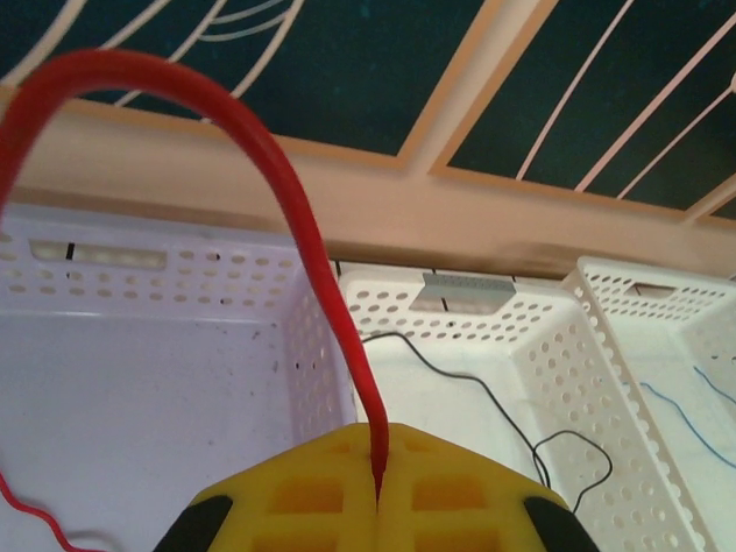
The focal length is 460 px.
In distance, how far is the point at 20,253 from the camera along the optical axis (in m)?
0.243

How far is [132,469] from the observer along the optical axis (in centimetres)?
25.1

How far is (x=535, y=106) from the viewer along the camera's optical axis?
32.0cm

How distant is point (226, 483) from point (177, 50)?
23.8 centimetres

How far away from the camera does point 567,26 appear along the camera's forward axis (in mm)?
275

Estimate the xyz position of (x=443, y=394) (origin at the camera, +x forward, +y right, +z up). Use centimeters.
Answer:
(36.0, 5.9, -9.3)

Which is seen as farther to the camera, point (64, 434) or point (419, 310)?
point (419, 310)

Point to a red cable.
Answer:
(292, 202)

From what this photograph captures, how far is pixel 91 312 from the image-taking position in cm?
28.7

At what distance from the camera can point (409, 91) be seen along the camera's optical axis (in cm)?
28.9

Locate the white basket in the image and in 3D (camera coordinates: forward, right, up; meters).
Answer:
(543, 348), at (0.388, 0.148, -0.062)

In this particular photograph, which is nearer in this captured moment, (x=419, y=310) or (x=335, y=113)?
(x=335, y=113)

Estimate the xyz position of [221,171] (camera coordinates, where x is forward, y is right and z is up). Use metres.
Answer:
(0.307, -0.098, 0.070)

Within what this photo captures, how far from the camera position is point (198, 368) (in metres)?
0.298

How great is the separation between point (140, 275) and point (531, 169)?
0.301 metres

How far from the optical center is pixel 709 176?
43.8 centimetres

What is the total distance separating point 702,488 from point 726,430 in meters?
0.097

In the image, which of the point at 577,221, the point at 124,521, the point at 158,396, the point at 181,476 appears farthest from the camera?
the point at 577,221

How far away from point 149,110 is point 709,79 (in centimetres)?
38.4
